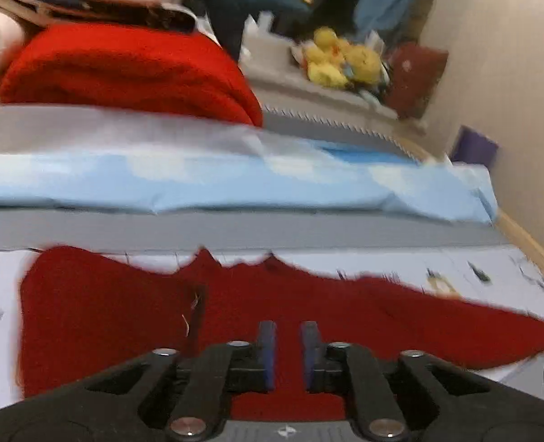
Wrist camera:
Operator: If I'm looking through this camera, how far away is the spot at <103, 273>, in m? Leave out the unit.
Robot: 0.355
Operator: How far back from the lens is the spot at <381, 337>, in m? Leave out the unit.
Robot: 0.399
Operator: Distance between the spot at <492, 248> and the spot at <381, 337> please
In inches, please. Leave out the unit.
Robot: 24.7
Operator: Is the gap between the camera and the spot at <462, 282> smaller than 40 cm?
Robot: No.
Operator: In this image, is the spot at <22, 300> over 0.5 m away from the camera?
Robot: No.
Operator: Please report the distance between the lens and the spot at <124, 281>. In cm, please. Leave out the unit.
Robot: 35.5
